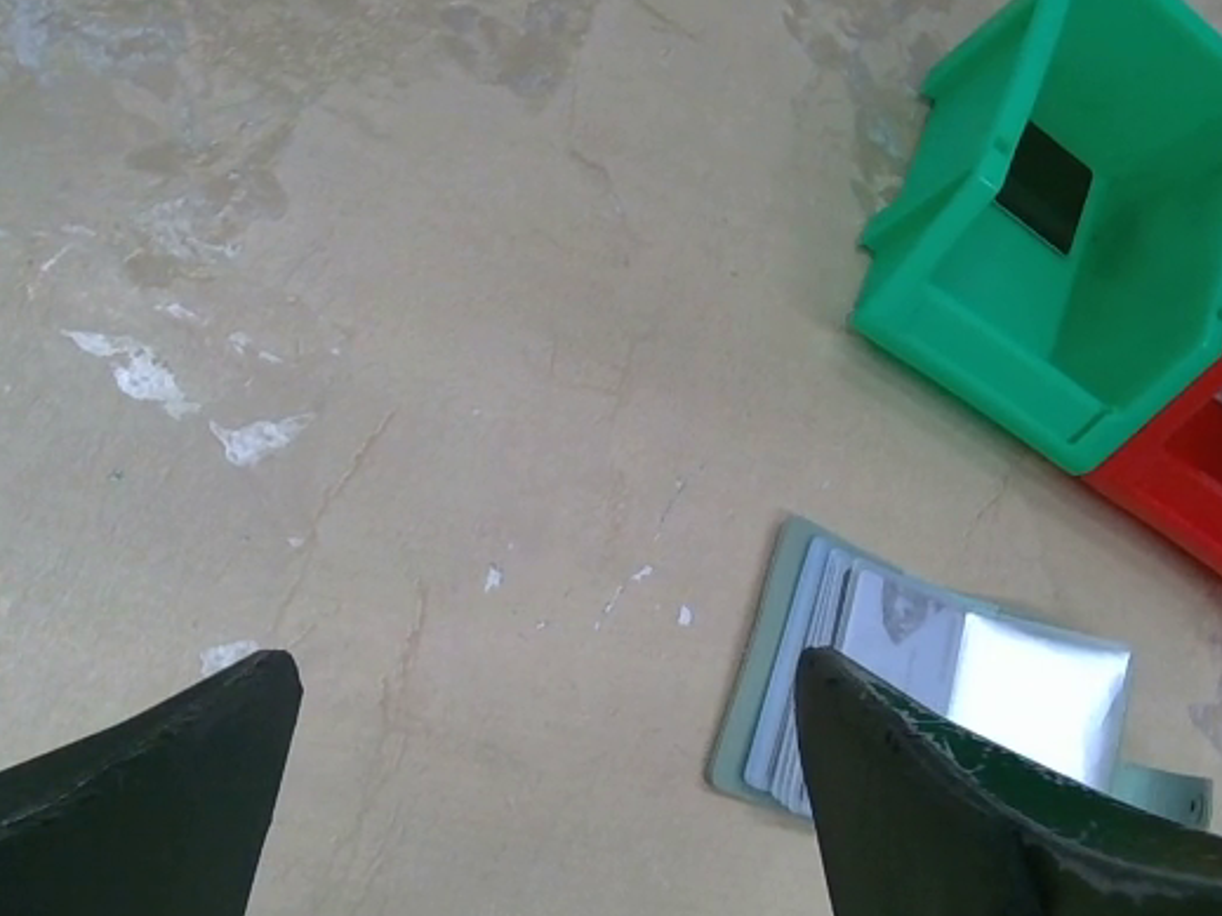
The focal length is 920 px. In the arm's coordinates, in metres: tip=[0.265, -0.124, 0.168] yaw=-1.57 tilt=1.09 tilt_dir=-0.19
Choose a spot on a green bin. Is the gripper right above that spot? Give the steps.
Green bin: pixel (1060, 239)
Spot straight below the gripper: (395, 698)
Offset right in the picture: about 0.295 m
Offset up in the picture: about 0.212 m
Picture right, in the arm's axes = (cos(yaw), sin(yaw)) = (cos(-1.57), sin(-1.57)) = (0.001, -1.000)
Picture up, in the arm's axes = (-sin(yaw), cos(yaw)) = (1.000, 0.001)
Move = offset right * picture right + offset up * picture up = 0.295 * (0.001, -1.000) + 0.212 * (1.000, 0.001) = (0.212, -0.295) m
Target = tip + move = (0.265, -0.124) + (0.212, -0.295) = (0.477, -0.419) m
Distance to move = sqrt(0.212^2 + (-0.295)^2) = 0.363 m
Lined up (within 0.02 m)? 0.363 >= 0.02, so no
